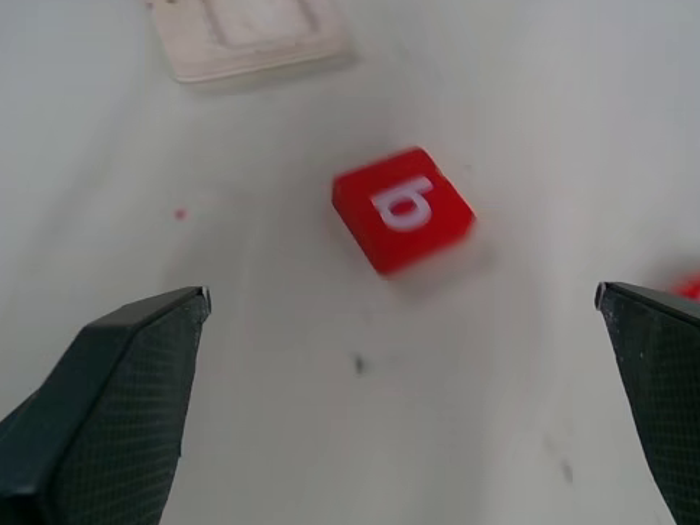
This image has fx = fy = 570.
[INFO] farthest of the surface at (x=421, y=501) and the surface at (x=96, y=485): the surface at (x=421, y=501)
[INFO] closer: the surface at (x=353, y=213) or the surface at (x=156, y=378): the surface at (x=156, y=378)
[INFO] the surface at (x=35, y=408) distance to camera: 6.4 cm
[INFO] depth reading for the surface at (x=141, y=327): 7.8 cm
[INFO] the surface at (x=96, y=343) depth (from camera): 7.4 cm
